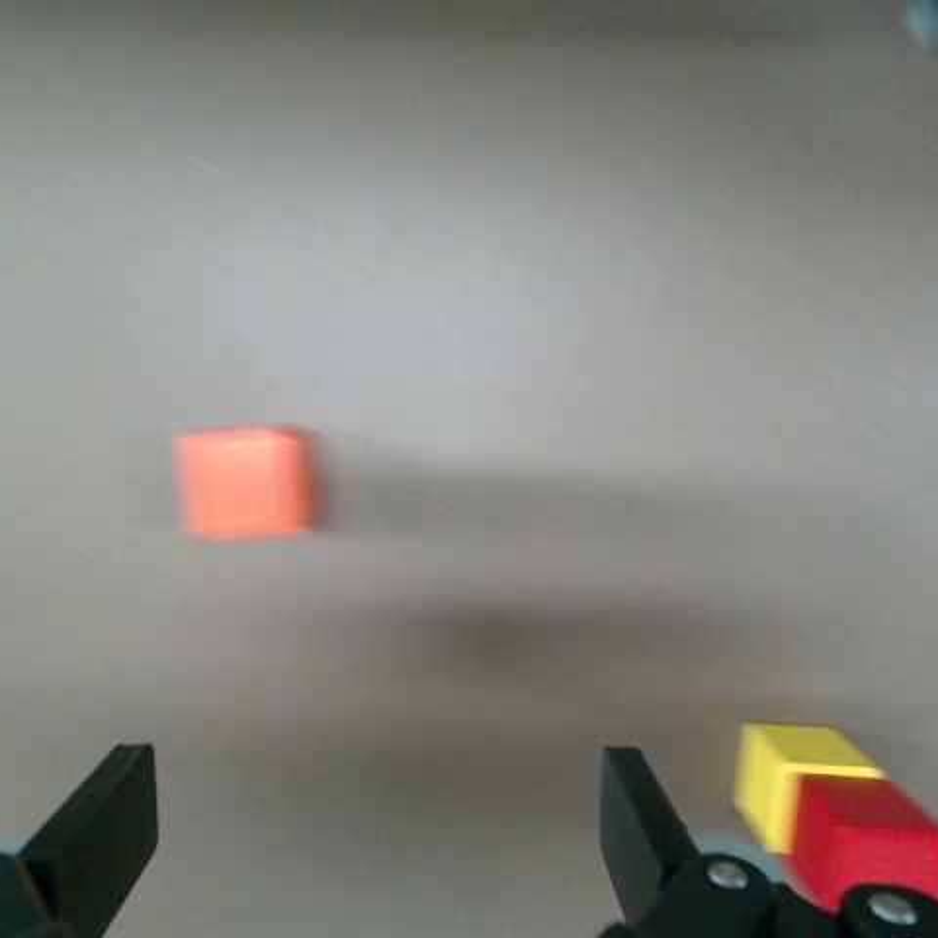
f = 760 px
Estimate how much forward motion is left before the fingertips draw level with the red block located at (868,841). I need it in inches. Reply in plain English. Answer: 5.7 inches along the approach axis.
What is the remaining forward travel for the fingers to reach the yellow block located at (794,768) (inches)? Reply in plain English. Answer: About 7.8 inches, forward only.
Work out how much the end effector should move sideways and vertically to point at the red block located at (868,841). I need it in inches. Reply in plain English. Answer: 7.7 inches to the right and 4.1 inches down to line up with the red block located at (868,841).
Looking at the image, is the yellow block located at (794,768) situated on the gripper's left or right? Reply in plain English. Answer: right
